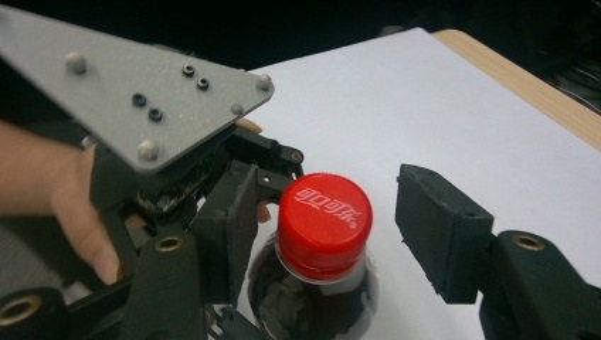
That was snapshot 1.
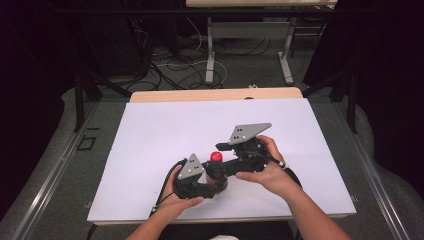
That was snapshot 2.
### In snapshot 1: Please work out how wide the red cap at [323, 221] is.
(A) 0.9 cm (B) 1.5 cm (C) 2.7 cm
C

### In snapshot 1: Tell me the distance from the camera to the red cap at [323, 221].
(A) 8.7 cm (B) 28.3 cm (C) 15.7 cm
A

